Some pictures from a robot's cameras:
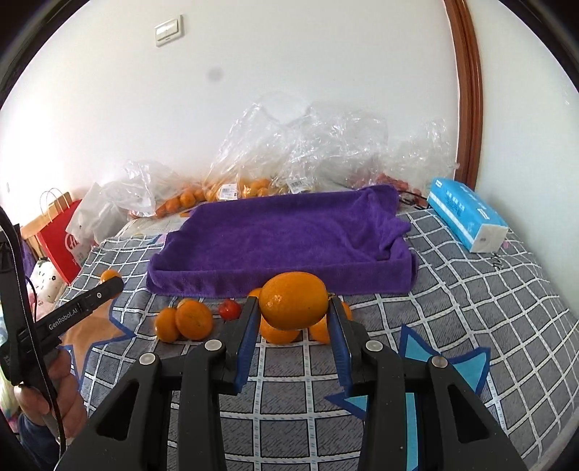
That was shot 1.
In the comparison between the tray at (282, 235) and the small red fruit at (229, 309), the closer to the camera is the small red fruit.
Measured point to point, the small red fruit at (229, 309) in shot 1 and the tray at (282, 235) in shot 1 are 16cm apart.
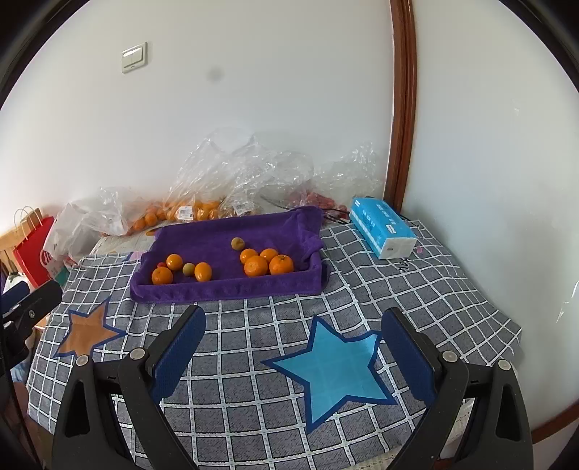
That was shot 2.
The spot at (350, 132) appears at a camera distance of 60cm.
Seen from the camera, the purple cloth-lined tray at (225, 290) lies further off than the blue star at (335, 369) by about 9cm.
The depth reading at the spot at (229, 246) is 46cm.
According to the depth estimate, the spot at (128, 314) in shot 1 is 23cm from the camera.
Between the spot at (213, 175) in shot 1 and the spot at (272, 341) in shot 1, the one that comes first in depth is the spot at (272, 341) in shot 1.
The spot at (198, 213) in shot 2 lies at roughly 53cm from the camera.
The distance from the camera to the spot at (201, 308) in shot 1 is 21cm.
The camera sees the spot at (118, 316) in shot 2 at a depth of 29cm.
